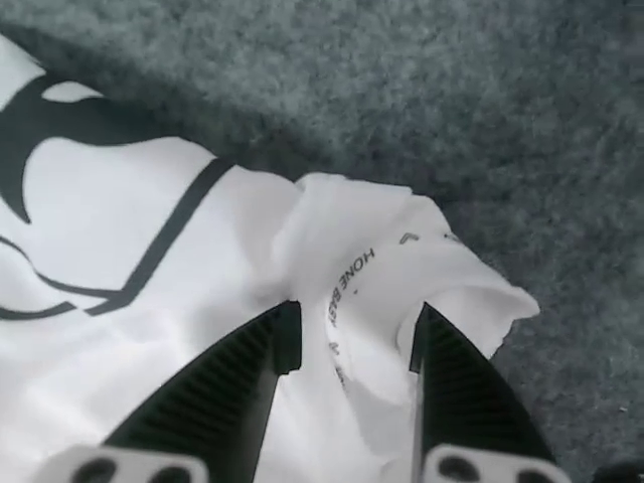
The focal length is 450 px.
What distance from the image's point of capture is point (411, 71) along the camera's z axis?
12.5 cm

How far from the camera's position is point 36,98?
0.123 m

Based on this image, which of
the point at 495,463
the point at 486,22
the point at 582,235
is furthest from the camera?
the point at 582,235

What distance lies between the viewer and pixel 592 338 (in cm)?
15.7

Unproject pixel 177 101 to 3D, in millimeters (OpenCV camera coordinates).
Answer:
(-43, -40, 129)

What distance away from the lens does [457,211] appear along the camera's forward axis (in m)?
0.140

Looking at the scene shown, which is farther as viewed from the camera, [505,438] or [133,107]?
[133,107]

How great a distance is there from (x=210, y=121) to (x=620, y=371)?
16.3cm

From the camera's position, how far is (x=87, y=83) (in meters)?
0.128

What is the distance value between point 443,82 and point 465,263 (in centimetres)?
5.1

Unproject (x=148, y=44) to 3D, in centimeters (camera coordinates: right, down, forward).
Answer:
(-4.9, -5.3, 12.3)

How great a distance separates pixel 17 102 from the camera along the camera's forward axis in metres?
0.122

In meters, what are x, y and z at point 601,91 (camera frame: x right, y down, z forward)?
(0.076, -0.042, 0.128)

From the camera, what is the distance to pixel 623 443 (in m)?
0.174

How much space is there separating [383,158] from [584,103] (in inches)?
2.29

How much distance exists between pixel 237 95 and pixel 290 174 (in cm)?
2.6

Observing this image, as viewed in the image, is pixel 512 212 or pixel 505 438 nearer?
pixel 505 438

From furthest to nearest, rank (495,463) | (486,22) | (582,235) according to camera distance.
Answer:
1. (582,235)
2. (486,22)
3. (495,463)

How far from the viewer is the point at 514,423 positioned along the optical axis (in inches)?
3.32

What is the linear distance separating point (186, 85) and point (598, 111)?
11.7 cm

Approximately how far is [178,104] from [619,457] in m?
0.204

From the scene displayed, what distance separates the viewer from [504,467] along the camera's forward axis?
7.4 centimetres

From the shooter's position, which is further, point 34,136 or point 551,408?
point 551,408
